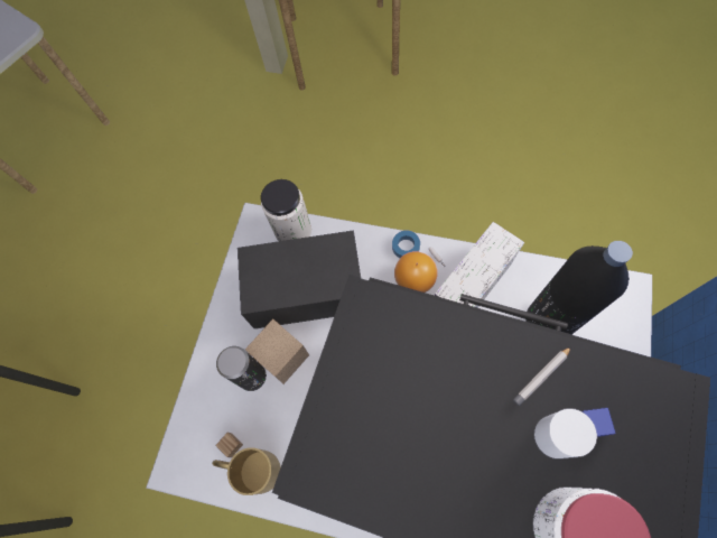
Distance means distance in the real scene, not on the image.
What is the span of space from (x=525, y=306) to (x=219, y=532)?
3.675ft

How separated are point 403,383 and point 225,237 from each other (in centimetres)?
134.8

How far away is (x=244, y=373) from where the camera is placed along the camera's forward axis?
0.82 metres

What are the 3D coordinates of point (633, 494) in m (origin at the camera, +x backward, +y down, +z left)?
(-0.566, 0.249, -0.303)

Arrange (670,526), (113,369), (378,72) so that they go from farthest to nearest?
(378,72) → (113,369) → (670,526)

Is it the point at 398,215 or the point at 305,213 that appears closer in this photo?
the point at 305,213

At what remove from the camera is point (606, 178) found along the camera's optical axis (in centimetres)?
184.3

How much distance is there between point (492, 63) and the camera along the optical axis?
206.8cm

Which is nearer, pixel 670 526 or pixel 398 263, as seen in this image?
pixel 670 526

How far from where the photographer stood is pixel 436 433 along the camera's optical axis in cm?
60.2

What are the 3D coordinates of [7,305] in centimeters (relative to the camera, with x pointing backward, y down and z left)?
(-178.5, 12.6, 121.9)

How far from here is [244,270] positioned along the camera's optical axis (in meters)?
0.91

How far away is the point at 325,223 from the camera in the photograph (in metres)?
1.05

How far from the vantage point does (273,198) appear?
90.9 centimetres

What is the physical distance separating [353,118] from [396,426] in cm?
159.8

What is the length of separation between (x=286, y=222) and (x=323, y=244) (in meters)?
0.08

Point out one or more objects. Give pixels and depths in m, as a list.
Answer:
- box [482, 266]: 0.885 m
- bottle [584, 286]: 0.712 m
- pencil [541, 377]: 0.610 m

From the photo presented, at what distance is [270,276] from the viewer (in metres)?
0.91
